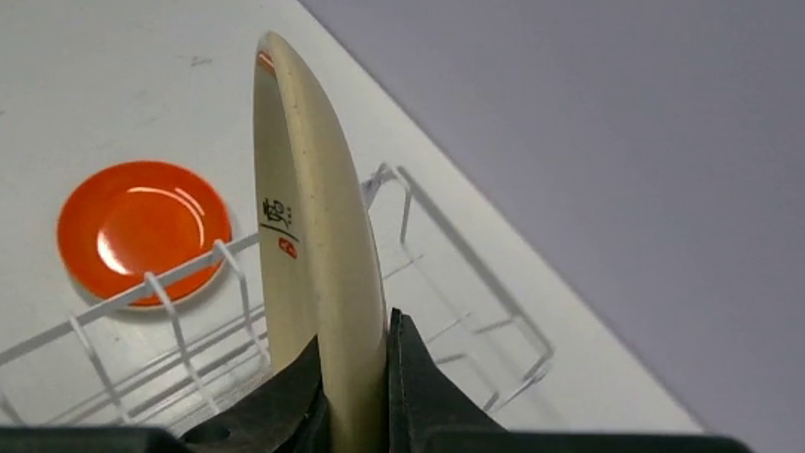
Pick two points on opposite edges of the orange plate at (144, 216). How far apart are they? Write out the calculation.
True span ~ 14.9 cm
Edges: (60, 256), (208, 185)
Apparent span = sqrt((208 - 60)**2 + (256 - 185)**2) = 164 px
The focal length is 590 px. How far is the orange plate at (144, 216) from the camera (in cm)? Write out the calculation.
Distance from the camera = focal length * true span / apparent span = 590 * 14.9 / 164 = 53.6 cm
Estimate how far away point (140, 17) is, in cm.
69.9
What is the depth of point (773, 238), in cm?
47.0
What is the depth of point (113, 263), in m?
0.536
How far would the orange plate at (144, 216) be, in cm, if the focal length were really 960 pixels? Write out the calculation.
Distance from the camera = focal length * true span / apparent span = 960 * 14.9 / 164 = 87.2 cm
